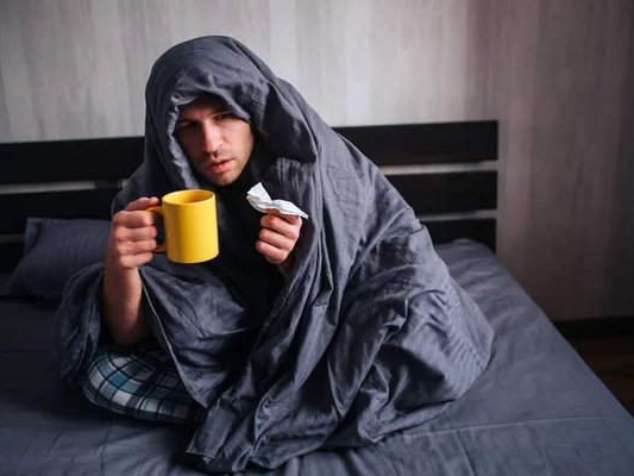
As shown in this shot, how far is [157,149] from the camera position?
1362 millimetres

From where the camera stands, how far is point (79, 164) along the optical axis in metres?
2.19

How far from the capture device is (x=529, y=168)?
2.37m

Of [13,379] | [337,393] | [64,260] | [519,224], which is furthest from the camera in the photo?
[519,224]

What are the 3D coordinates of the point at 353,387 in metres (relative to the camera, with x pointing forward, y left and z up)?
(1.27, -0.07, -0.29)

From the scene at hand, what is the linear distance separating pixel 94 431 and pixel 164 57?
2.54 ft

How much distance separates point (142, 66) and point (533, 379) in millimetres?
1560

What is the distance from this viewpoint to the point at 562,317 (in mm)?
2584

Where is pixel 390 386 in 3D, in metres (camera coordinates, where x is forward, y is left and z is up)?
(1.33, -0.15, -0.30)

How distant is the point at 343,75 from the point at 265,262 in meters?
1.03

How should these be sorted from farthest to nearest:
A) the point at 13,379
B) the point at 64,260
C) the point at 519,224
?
the point at 519,224, the point at 64,260, the point at 13,379

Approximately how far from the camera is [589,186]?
2408 millimetres

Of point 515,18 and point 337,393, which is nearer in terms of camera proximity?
point 337,393

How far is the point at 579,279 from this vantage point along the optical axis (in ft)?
8.30

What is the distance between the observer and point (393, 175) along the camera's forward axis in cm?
228

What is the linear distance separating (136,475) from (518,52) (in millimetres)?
1825

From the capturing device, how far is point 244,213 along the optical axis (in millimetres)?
1396

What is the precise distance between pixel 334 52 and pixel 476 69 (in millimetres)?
499

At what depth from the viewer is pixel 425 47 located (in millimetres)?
2210

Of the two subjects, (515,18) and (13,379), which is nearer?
(13,379)

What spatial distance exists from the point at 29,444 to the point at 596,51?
2.12m

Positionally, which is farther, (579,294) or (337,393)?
(579,294)

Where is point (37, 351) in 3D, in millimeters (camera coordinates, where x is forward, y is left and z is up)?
(1660, 715, -291)
